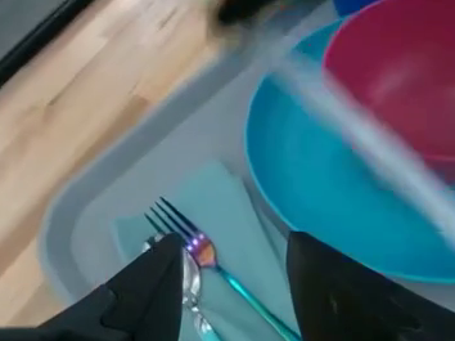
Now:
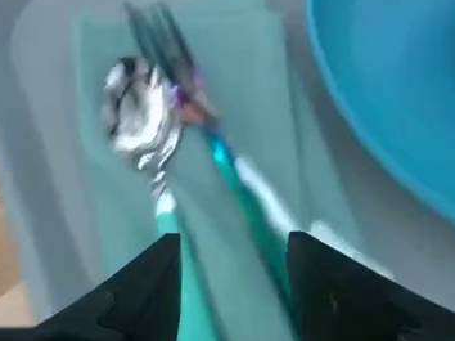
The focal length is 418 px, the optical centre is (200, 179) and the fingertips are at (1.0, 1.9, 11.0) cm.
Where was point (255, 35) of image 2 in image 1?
[227, 193]
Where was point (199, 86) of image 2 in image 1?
[203, 239]
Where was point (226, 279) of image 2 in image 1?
out of view
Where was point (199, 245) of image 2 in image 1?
out of view
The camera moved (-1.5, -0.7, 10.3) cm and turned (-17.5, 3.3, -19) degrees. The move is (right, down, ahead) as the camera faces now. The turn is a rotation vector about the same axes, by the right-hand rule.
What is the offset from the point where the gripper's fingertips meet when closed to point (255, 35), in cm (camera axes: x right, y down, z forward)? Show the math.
Same point in image 1: (227, 193)
Lens distortion: small
With the camera's turn undone = (227, 193) rotated by (17.5, -3.3, 19) degrees = (219, 69)
Shift in x = 219 - 255 = -36 px
Pixels from centre = 219 - 200 = 19 px
Depth = (focal length * move right - pixels from centre * move ahead) / shift = (418 * (-1.5) - 19 * 10.3) / (-36) = (-627 - 195.7) / (-36) = -822.7 / (-36) = 22.9 cm
Right of the camera = (x - centre x) * depth / focal length = (255 - 200) * 22.9 / 418 = 3.0 cm
Down from the camera = (y - centre y) * depth / focal length = (35 - 179) * 22.9 / 418 = -7.9 cm
From the fingertips = (right, down, depth) - fingertips = (3.0, -7.9, 22.9) - (1.0, 1.9, 11.0) = (2.0, -9.8, 11.9) cm
Between the fingers? no
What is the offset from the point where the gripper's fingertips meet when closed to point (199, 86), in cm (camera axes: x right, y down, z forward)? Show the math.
Same point in image 1: (203, 239)
Lens distortion: small
With the camera's turn undone = (203, 239) rotated by (17.5, -3.3, 19) degrees = (181, 106)
Shift in y = 106 - 86 = 20 px
Pixels from centre = 106 - 179 = -73 px
Depth = (focal length * move down - pixels from centre * move ahead) / shift = (418 * (-0.7) - (-73) * 10.3) / 20 = (-292.6 - (-751.9)) / 20 = 459.3 / 20 = 23.0 cm
Right of the camera = (x - centre x) * depth / focal length = (199 - 200) * 23.0 / 418 = -0.1 cm
Down from the camera = (y - centre y) * depth / focal length = (86 - 179) * 23.0 / 418 = -5.1 cm
From the fingertips = (right, down, depth) - fingertips = (-0.1, -5.1, 23.0) - (1.0, 1.9, 11.0) = (-1.1, -7.0, 12.0) cm
Between the fingers? no
